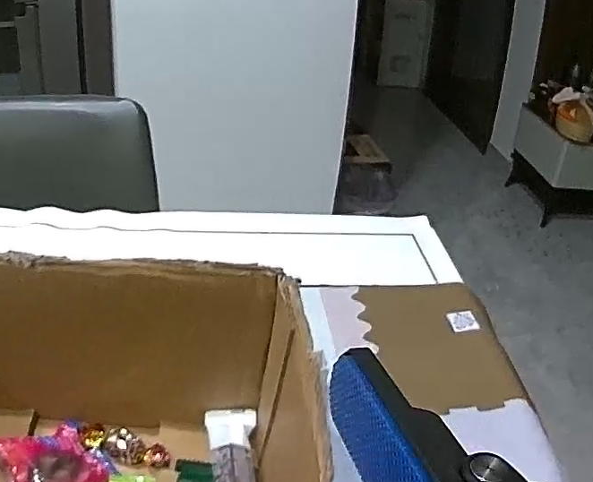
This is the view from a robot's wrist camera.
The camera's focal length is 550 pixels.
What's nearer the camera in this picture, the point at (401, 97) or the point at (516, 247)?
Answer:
point at (516, 247)
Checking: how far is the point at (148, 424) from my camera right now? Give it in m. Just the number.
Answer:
0.4
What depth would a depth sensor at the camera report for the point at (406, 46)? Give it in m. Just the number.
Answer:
3.3
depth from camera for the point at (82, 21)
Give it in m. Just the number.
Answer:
1.2
